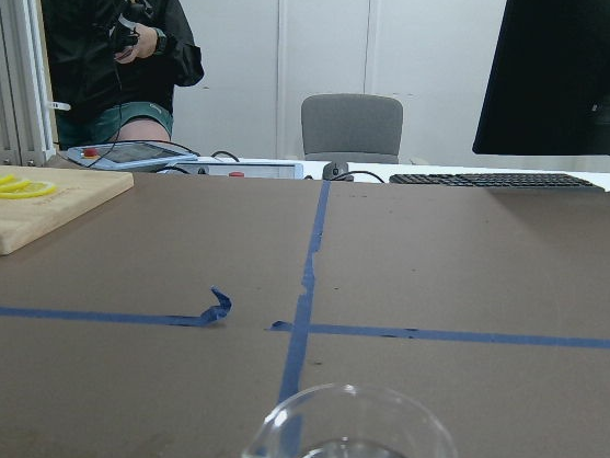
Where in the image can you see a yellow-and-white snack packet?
not in the image

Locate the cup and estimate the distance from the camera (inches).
column 353, row 449, 8.3 in

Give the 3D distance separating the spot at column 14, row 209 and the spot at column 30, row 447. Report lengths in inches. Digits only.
12.2

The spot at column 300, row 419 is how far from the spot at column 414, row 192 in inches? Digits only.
18.0

